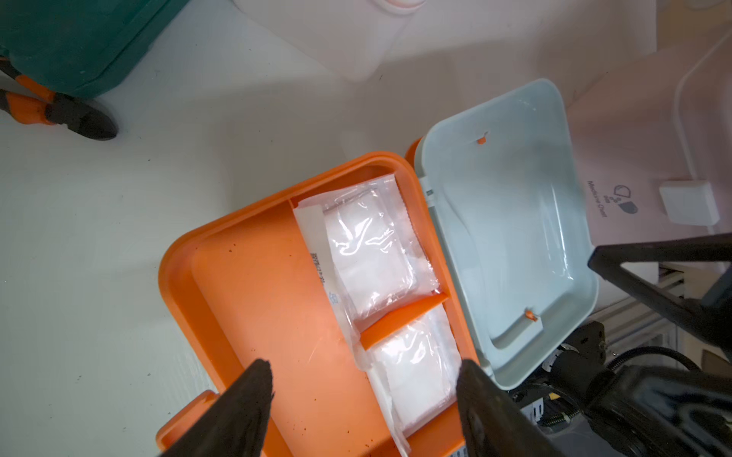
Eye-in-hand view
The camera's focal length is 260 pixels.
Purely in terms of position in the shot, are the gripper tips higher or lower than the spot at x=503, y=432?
higher
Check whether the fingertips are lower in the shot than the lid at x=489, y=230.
yes
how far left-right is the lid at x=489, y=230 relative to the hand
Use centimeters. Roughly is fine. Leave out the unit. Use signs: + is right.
11
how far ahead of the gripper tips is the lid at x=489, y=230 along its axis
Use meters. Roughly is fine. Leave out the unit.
0.14
